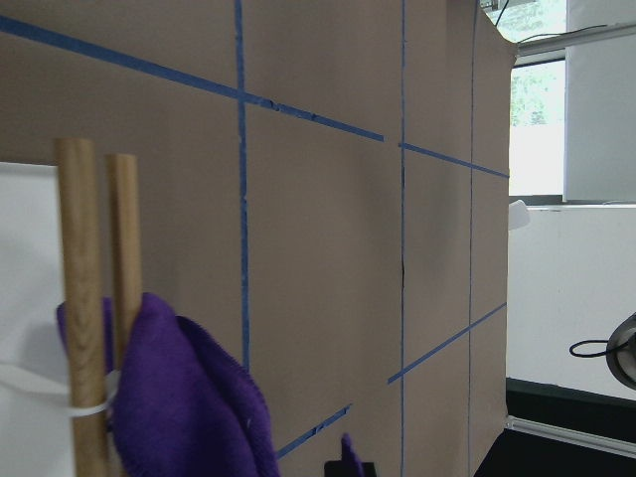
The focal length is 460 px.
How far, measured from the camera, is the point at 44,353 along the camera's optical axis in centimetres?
31.5

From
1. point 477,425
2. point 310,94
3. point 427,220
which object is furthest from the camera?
point 477,425

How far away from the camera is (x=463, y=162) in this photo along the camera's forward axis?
3.524 feet

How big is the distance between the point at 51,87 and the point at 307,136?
30.2 cm

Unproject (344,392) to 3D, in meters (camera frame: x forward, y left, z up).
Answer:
(0.651, -0.036, -0.212)

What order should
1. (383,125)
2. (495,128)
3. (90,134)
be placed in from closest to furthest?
1. (90,134)
2. (383,125)
3. (495,128)

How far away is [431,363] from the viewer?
935 millimetres

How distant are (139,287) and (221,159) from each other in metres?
0.218

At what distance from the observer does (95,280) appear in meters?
0.208

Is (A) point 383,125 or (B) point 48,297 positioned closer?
(B) point 48,297

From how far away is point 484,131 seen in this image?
1.211 m

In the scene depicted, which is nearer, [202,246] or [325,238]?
[202,246]

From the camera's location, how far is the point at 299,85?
0.549m

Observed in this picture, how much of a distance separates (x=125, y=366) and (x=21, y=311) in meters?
0.121

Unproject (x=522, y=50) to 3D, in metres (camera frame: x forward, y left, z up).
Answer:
(1.445, -0.638, 0.599)

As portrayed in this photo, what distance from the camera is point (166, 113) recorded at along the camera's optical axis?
15.57 inches

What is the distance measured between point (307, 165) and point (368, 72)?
21.7 cm

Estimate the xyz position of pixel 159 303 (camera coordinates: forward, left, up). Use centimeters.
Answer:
(26.6, 9.2, -3.6)

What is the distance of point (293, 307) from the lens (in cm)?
55.1

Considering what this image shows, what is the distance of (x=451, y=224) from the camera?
101.2cm

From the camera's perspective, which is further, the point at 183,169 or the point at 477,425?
the point at 477,425

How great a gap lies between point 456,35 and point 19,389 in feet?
3.367
